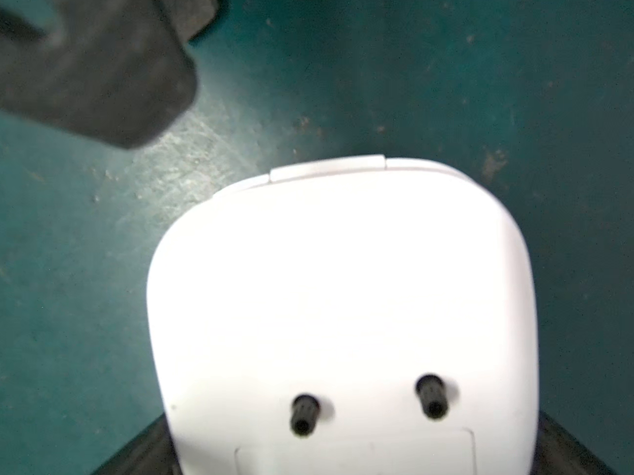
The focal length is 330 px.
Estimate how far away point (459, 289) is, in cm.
7.0
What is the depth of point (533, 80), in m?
0.11
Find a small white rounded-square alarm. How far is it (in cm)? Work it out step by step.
Location: (341, 303)
Edges: (156, 367), (536, 338)
Size in the image = √((536 − 156)² + (367 − 338)²) = 381 px
Real size ≈ 8.5 cm
Depth = focal length × real size ÷ size in the image = 330 × 8.5 ÷ 381 = 7.4 cm
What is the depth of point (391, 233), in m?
0.07
